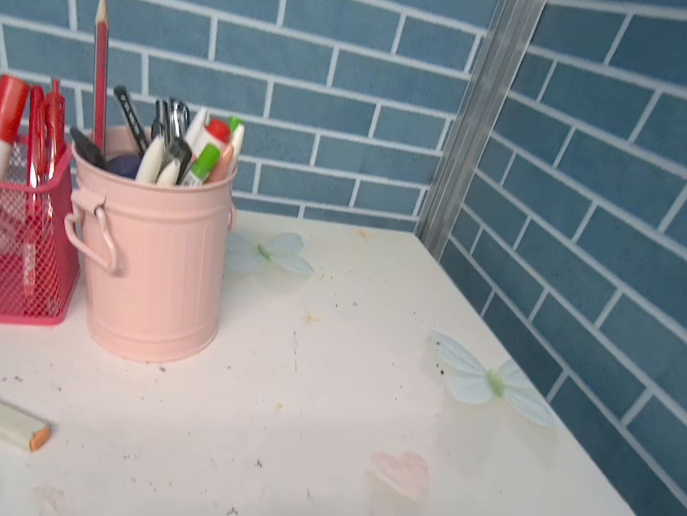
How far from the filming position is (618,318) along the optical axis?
38.0 cm

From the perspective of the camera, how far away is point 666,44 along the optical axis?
383 millimetres

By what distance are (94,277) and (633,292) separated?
1.297ft

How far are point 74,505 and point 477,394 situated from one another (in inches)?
11.44

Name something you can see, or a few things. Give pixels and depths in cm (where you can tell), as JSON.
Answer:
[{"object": "red mesh pen basket", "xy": [2, 264]}, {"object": "pink metal pen cup", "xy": [151, 276], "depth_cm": 25.3}]

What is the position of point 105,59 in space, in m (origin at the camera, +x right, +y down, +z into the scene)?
(-0.141, -0.107, 0.259)

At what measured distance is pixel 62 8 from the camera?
40.8cm

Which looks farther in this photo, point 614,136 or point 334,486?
point 614,136

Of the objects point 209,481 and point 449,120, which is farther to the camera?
point 449,120

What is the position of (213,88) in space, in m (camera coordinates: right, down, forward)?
(-0.140, -0.164, 0.478)

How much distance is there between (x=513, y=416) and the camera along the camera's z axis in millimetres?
346

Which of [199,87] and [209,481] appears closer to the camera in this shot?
[209,481]

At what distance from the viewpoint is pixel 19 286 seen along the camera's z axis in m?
0.264

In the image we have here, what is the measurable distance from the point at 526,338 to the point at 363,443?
0.254 m

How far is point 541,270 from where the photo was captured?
459mm

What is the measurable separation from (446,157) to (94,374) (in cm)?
47.1

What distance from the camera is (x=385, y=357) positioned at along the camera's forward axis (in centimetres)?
36.3

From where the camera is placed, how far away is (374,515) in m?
0.237
